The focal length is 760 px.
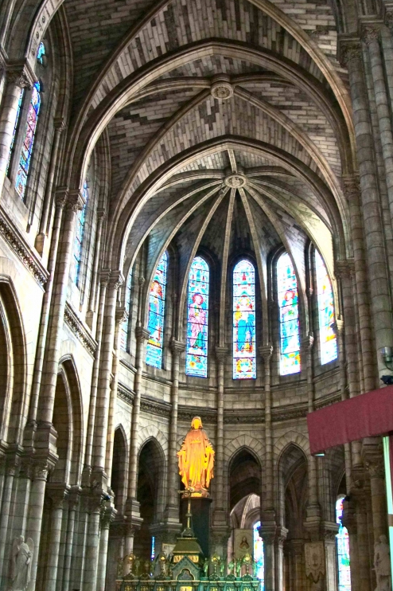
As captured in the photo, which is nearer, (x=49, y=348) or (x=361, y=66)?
(x=361, y=66)

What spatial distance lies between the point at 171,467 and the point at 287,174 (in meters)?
12.1

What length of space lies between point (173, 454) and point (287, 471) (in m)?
4.88

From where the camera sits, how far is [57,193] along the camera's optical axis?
68.7 ft

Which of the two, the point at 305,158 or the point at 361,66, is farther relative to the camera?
the point at 305,158

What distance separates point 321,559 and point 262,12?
18.5 metres

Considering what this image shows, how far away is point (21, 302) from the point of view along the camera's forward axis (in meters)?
18.1

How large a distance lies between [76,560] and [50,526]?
1.76 meters

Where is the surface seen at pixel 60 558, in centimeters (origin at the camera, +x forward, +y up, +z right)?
(2084, -721, -371)

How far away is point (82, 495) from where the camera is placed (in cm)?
2212

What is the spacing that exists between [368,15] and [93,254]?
1303 cm

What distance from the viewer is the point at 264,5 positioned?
21.2 metres

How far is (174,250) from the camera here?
3341 centimetres

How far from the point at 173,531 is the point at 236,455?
4459 mm

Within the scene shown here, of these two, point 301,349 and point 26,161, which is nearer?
point 26,161

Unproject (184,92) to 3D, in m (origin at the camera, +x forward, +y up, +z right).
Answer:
(25.97, 6.92, -0.39)

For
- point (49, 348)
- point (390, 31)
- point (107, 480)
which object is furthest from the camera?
point (107, 480)

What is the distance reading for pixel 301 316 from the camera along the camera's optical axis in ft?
102

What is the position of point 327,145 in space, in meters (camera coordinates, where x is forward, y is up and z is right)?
(25.35, 5.04, 4.40)

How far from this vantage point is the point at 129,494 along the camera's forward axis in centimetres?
2686

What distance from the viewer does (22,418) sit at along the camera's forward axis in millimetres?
17551

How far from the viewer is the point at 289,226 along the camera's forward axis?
105ft

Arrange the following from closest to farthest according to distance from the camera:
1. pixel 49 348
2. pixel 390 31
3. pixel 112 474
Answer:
1. pixel 390 31
2. pixel 49 348
3. pixel 112 474
